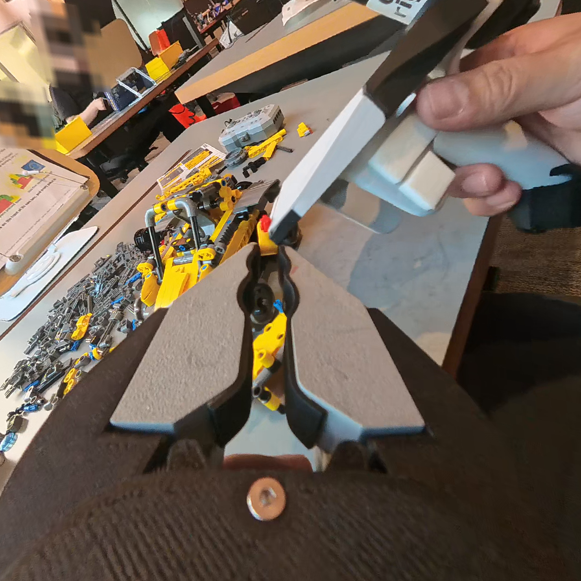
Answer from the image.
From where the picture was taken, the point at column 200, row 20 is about 182 in away.
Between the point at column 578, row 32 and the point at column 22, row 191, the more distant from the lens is the point at column 22, row 191.
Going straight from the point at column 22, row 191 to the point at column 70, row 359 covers 14 in.
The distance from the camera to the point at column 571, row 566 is 7 in.
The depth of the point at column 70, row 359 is 13 in.
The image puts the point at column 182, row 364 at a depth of 3 in.
